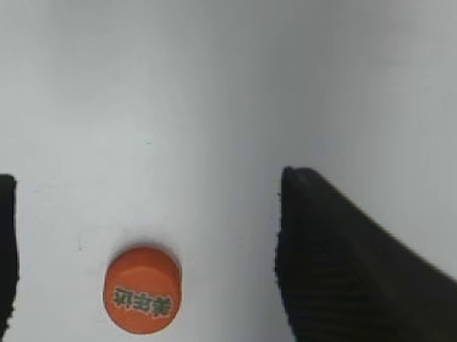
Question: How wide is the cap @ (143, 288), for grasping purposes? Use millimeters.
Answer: Around 28 mm

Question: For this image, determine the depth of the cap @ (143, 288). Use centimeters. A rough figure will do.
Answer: Around 22 cm

